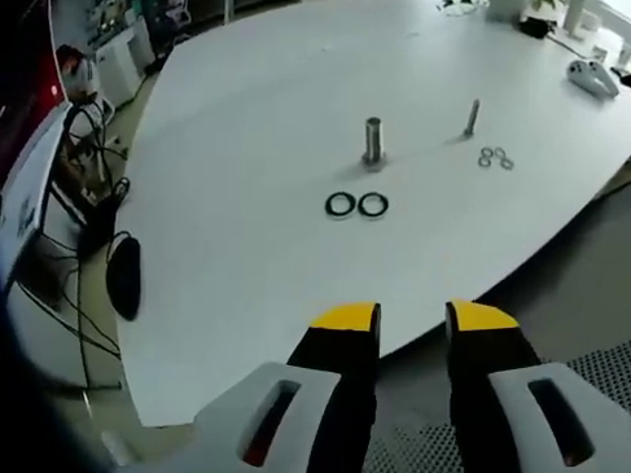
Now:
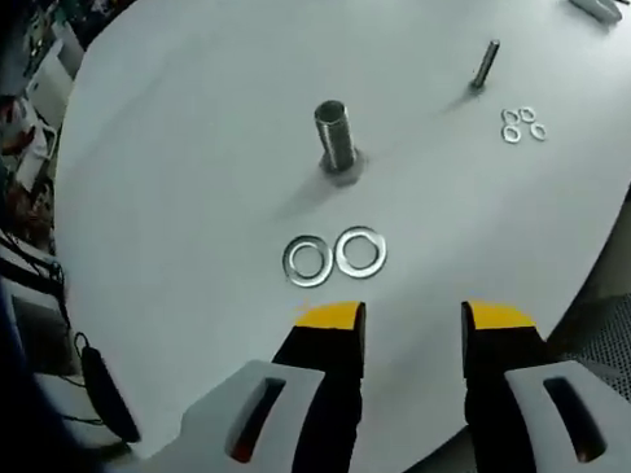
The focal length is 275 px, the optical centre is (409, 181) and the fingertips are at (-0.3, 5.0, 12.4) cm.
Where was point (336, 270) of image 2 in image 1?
[357, 212]
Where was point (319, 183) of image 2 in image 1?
[358, 167]
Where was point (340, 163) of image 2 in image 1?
[374, 156]
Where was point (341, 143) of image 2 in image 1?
[376, 143]
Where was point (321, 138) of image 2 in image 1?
[367, 136]
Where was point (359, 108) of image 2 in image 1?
[391, 129]
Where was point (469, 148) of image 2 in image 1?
[454, 165]
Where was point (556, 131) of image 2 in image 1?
[521, 163]
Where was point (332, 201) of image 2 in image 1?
[363, 178]
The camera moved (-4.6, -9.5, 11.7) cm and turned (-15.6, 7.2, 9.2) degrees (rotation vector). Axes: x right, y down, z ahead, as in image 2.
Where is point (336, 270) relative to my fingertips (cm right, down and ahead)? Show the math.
Same point in image 1: (357, 212)
Lens distortion: small
Corrected for the turn = (357, 212) rotated by (15.6, -7.2, -9.2) degrees = (320, 148)
Disparity in y = 148 − 270 = -122 px
Pixels from centre = 148 − 181 = -33 px
Depth = (focal length × move down − pixels from centre × move ahead) ÷ disparity = (275 × (-9.5) − (-33) × 11.7) ÷ (-122) = (-2612.5 − (-386.1)) ÷ (-122) = -2226.4 ÷ (-122) = 18.2 cm
Right of the camera ≈ -5.1 cm
Down from the camera ≈ 6.2 cm
From the fingertips = (right, down, depth) − fingertips = (-5.1, 6.2, 18.2) − (-0.3, 5.0, 12.4) = (-4.8, 1.2, 5.8) cm
Between the fingers? no
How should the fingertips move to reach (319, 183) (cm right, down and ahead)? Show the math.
Same point in image 1: (358, 167)
Lens distortion: small
Corrected for the turn = (358, 167) rotated by (15.6, -7.2, -9.2) degrees = (310, 100)
Disparity in y = 100 − 183 = -83 px
Pixels from centre = 100 − 181 = -81 px
Depth = (focal length × move down − pixels from centre × move ahead) ÷ disparity = (275 × (-9.5) − (-81) × 11.7) ÷ (-83) = (-2612.5 − (-947.7)) ÷ (-83) = -1664.8 ÷ (-83) = 20.1 cm
Right of the camera ≈ -6.8 cm
Down from the camera ≈ 0.1 cm
From the fingertips = (right, down, depth) − fingertips = (-6.8, 0.1, 20.1) − (-0.3, 5.0, 12.4) = (-6.5, -4.9, 7.7) cm
Between the fingers? no
